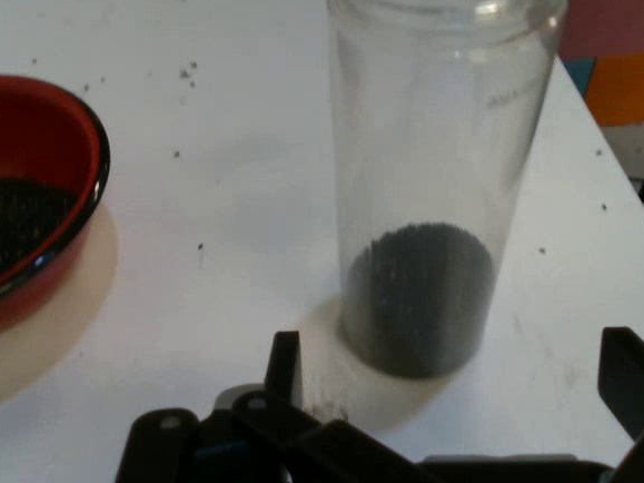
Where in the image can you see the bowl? <32, 188>
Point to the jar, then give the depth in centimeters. <438, 178>, 19.4 centimetres
